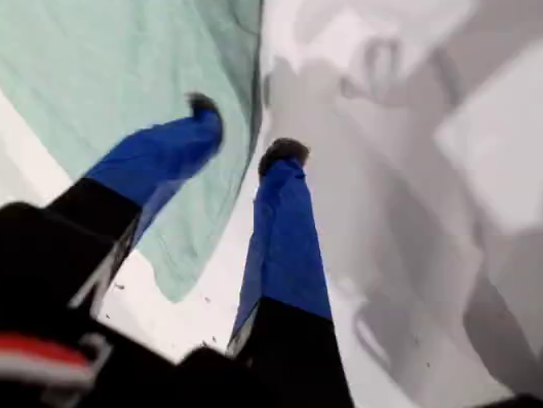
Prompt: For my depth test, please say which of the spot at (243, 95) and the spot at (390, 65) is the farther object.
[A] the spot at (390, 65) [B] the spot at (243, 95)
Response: [B] the spot at (243, 95)

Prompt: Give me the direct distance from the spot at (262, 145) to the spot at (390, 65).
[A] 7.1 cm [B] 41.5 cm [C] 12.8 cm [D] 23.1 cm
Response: [A] 7.1 cm

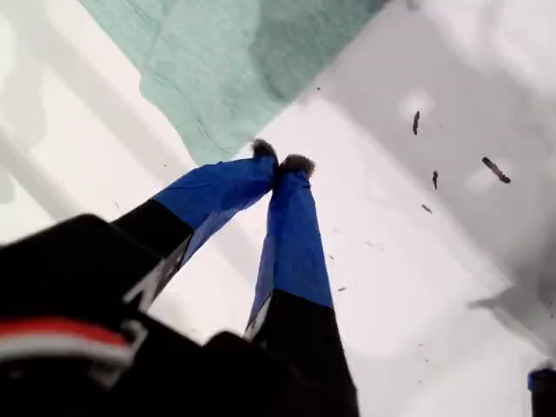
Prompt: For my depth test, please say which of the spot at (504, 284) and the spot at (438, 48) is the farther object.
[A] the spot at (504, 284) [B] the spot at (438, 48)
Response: [A] the spot at (504, 284)

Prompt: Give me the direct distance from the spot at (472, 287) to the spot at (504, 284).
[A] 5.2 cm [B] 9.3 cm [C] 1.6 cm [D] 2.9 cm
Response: [C] 1.6 cm

